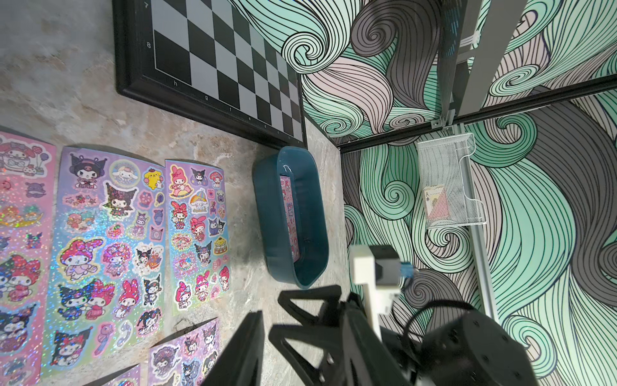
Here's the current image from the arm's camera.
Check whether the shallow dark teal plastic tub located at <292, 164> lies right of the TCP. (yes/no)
No
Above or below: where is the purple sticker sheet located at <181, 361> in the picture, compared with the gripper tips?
Below
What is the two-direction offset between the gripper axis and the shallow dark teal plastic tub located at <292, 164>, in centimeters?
2.6 centimeters to the left, then 7.0 centimeters down
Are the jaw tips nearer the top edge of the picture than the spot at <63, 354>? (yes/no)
Yes
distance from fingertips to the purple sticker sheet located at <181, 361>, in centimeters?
24.2 centimeters
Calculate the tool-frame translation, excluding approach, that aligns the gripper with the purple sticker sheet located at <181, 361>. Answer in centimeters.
14.1 centimeters to the left, then 18.0 centimeters down
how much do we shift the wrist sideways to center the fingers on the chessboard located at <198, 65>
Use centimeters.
13.2 centimeters to the left
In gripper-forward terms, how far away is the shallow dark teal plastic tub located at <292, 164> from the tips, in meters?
0.400 meters
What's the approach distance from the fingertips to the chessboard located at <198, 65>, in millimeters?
248 millimeters
